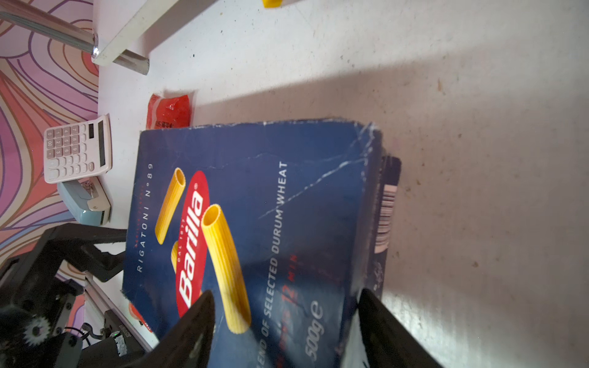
Give the 3D distance separating the spot at (526, 33) and the spot at (169, 73).
A: 60.8 centimetres B: 34.6 centimetres C: 187.3 centimetres D: 106.7 centimetres
B
Give the 3D distance separating the spot at (202, 111) and the spot at (482, 82).
A: 24.0 centimetres B: 15.6 centimetres
A
Give the 3D distance separating the spot at (427, 81) and the spot at (271, 160).
A: 9.8 centimetres B: 5.9 centimetres C: 3.6 centimetres D: 16.2 centimetres
A
